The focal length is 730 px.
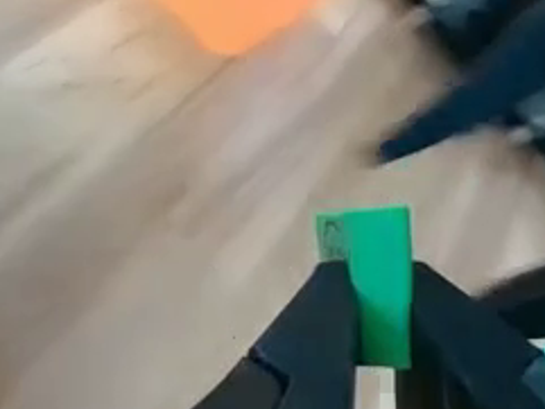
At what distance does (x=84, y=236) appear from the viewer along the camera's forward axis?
0.971 ft

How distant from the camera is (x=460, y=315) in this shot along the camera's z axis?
0.09m

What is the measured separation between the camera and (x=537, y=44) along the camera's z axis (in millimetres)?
119

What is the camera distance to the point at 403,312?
0.09 m

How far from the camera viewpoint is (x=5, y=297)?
0.27 m

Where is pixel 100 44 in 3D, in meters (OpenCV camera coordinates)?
(-0.078, -0.073, 0.335)

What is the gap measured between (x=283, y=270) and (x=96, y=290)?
0.09 meters

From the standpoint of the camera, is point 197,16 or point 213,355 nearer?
point 213,355

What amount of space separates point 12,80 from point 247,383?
0.865 feet

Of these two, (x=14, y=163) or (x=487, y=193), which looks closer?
(x=14, y=163)

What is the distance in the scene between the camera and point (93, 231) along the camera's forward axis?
299 millimetres

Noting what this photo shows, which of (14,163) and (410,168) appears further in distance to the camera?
(410,168)

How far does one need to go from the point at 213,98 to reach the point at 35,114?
0.09 metres

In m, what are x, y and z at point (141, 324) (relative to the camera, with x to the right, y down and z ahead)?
(-0.052, 0.047, 0.296)

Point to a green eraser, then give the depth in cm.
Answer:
(369, 270), 9.7 cm

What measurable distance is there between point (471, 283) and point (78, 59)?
0.25 metres

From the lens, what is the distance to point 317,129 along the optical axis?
1.294ft

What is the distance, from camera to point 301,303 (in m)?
0.09
